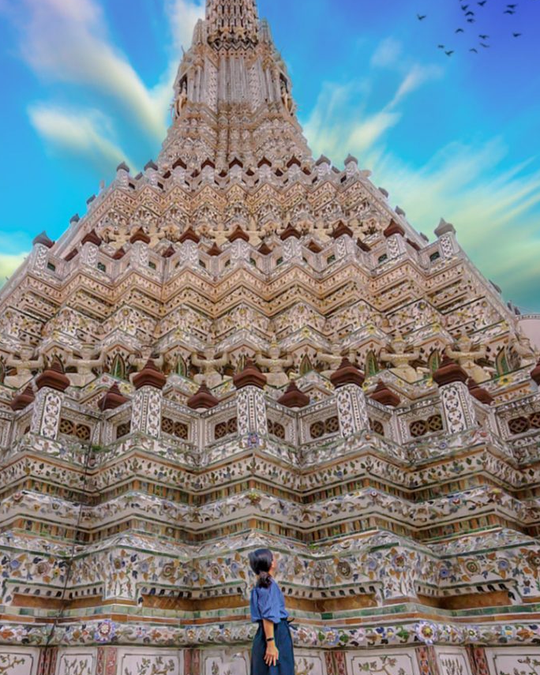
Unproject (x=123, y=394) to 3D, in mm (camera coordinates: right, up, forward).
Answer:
(-2492, -967, 8926)

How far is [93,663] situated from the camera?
495 centimetres

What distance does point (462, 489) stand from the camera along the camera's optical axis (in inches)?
262

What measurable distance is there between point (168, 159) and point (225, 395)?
1644 cm

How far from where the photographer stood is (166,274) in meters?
13.6

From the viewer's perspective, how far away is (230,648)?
536cm

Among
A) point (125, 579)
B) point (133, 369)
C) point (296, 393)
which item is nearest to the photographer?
point (125, 579)

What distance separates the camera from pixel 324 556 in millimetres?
6214

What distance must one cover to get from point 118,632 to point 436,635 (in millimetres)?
3019

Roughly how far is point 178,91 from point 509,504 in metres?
29.0

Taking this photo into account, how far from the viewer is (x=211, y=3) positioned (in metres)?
35.4

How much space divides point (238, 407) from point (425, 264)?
790 cm

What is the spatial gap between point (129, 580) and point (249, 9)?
3851 cm

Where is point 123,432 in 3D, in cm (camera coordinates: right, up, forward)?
(-217, -140, 776)

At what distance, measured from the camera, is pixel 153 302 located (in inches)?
499

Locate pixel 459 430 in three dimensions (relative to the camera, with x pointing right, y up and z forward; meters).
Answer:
(2.45, -1.21, 6.98)

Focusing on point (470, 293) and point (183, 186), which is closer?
point (470, 293)

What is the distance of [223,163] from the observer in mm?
23054

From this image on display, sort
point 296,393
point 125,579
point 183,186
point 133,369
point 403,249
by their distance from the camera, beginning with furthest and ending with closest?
point 183,186 → point 403,249 → point 133,369 → point 296,393 → point 125,579

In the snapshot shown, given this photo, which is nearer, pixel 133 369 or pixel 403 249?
pixel 133 369

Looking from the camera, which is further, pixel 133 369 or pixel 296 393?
pixel 133 369

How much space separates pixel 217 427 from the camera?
7.90 meters

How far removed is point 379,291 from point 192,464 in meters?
7.32
